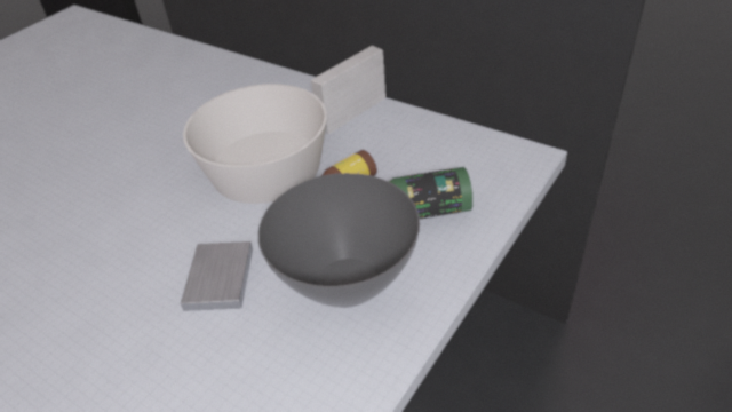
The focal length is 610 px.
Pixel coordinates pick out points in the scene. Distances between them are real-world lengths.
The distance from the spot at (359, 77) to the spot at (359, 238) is 33 cm.
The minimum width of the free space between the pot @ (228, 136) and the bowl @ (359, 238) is 8 cm.
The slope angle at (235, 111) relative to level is 76 deg.
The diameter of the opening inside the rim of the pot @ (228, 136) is 20 cm.
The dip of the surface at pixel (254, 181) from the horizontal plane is 76 deg.
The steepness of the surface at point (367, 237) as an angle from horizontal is 56 deg.
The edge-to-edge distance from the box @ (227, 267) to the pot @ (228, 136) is 9 cm.
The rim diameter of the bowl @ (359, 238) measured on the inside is 18 cm.
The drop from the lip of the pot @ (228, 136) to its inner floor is 8 cm.
